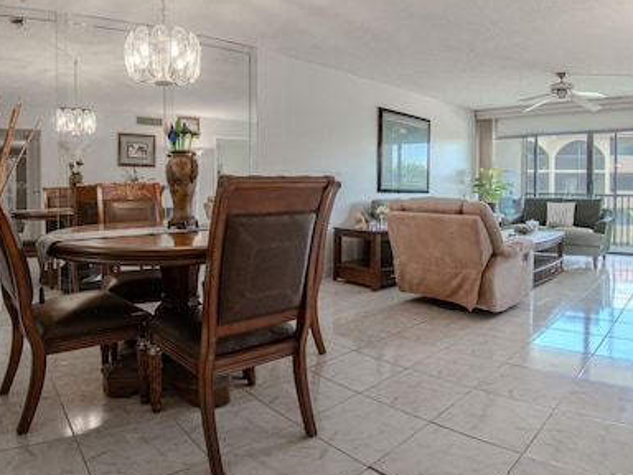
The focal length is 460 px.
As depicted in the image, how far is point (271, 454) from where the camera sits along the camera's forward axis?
5.64 ft

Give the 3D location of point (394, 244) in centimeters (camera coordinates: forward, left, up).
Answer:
(392, -67, -5)

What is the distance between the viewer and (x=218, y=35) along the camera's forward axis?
3857 mm

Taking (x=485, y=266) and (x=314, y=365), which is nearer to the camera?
(x=314, y=365)

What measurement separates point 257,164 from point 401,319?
1.98 meters

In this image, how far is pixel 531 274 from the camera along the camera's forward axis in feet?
13.2

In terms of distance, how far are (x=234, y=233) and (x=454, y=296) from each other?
258 cm

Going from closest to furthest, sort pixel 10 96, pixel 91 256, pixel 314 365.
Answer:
pixel 91 256 < pixel 314 365 < pixel 10 96

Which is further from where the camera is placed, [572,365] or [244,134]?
[244,134]

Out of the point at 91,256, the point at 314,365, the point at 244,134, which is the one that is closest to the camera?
the point at 91,256

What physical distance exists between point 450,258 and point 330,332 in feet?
3.68

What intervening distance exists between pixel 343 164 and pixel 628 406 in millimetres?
3703

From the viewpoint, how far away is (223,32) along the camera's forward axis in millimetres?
3765

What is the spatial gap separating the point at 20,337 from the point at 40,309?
16 centimetres

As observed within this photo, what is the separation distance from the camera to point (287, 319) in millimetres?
1747

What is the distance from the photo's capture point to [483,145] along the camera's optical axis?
26.2ft

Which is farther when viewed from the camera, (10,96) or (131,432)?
(10,96)

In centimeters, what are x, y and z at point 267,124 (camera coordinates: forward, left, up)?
(442, 48, 112)

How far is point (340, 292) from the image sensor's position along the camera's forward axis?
14.5 feet

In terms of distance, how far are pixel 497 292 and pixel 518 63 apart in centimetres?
268

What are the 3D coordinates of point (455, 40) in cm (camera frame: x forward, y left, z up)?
(400, -125, 178)

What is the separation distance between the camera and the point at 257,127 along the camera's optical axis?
4.32 meters

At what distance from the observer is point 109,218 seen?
10.0 ft
